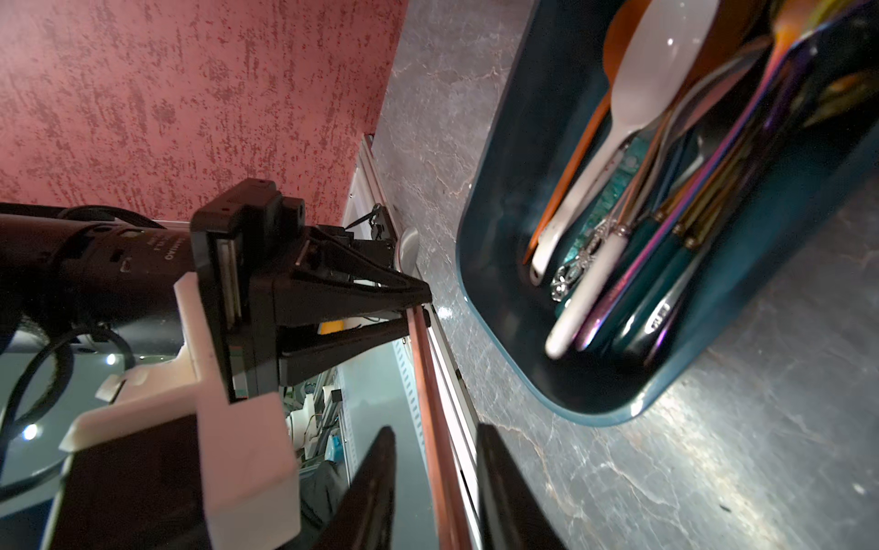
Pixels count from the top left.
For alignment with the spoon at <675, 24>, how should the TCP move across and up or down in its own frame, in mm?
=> The alignment correction needed for the spoon at <675, 24> in gripper coordinates is 118 mm to the right and 121 mm up.
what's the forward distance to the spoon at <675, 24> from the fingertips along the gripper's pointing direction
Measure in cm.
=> Approximately 12.4 cm.
